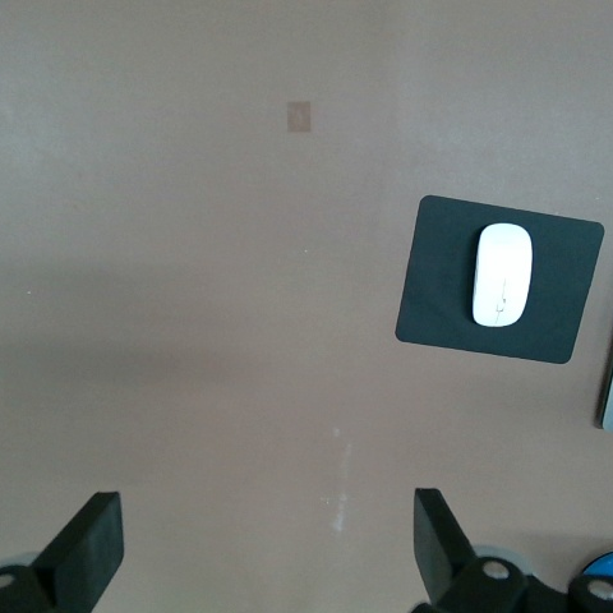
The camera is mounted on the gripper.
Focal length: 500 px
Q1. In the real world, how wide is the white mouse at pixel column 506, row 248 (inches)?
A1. 2.3

